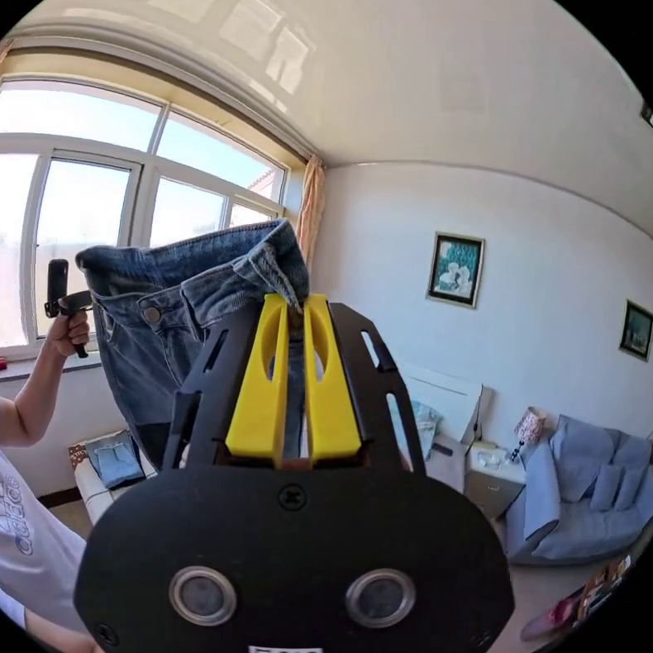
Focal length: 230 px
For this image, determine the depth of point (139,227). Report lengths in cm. approx. 137.2 cm
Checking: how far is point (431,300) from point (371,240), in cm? approx. 90.9 cm
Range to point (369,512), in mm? approx. 43 mm
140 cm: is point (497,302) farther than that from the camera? yes
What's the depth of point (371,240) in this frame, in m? approx. 2.440 m
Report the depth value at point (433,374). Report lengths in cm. approx. 216.9 cm
